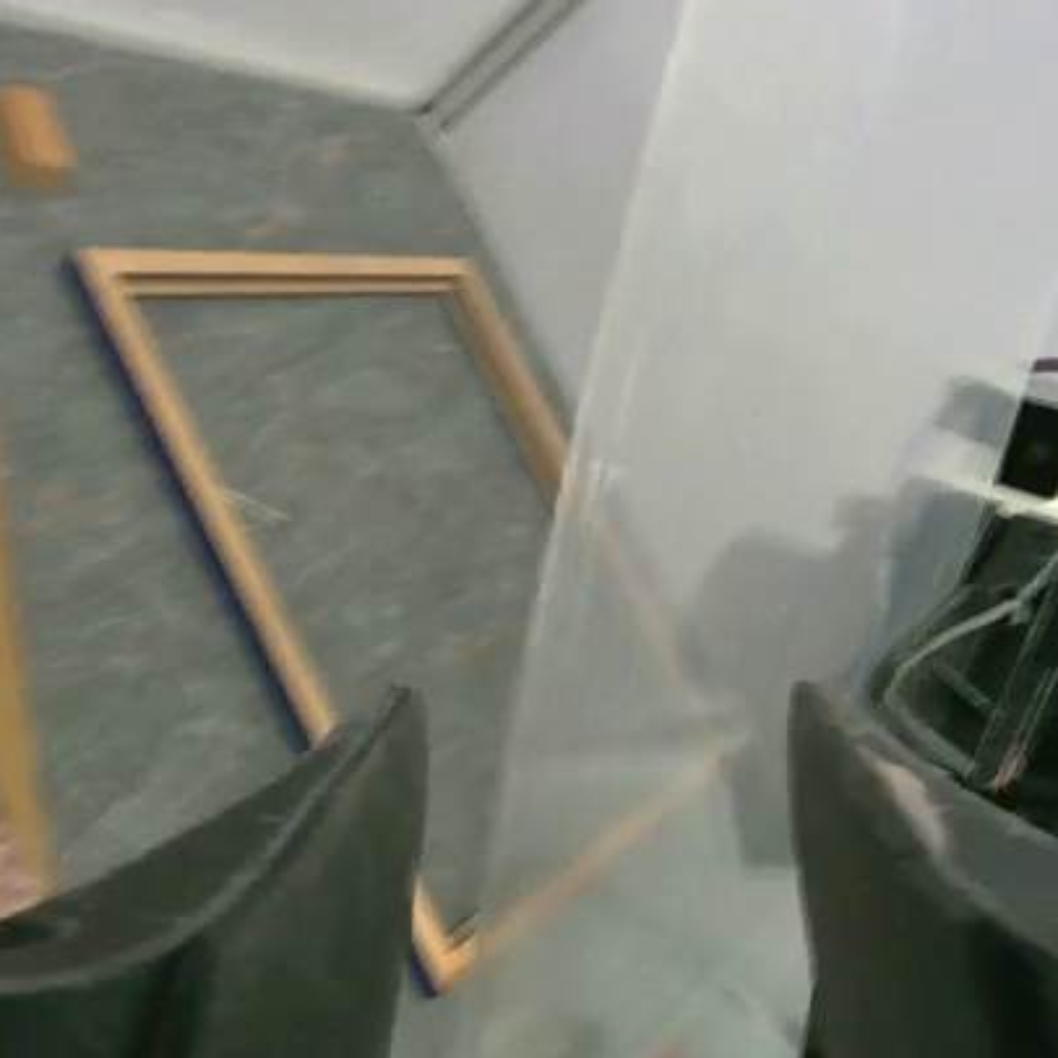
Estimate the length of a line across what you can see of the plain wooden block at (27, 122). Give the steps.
Physical size ≈ 5.9 cm
Opposite edges: (18, 85), (45, 191)
Size in the image = √((45 - 18)² + (191 - 85)²) = 109 px
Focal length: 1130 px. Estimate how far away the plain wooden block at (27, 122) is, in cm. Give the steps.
Distance from the camera = focal length · physical size / size in the image = 1130 · 5.9 / 109 = 61.2 cm
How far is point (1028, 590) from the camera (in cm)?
40.3
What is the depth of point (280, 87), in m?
0.828
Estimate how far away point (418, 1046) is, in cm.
56.4
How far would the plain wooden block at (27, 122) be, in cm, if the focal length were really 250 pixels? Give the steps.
Distance from the camera = focal length · physical size / size in the image = 250 · 5.9 / 109 = 13.5 cm
